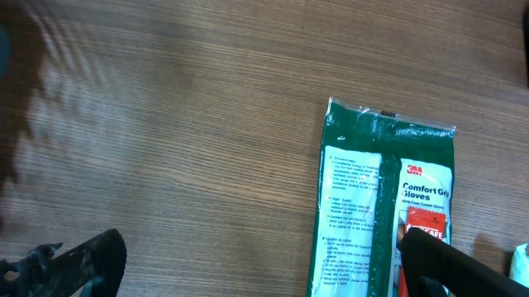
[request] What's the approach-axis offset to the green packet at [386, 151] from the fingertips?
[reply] About 5.8 inches.
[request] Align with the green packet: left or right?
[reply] I'd say right.
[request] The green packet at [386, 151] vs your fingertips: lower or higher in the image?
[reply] The green packet at [386, 151] is higher in the image.
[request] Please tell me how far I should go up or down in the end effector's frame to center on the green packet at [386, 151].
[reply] Move 1.5 inches down.
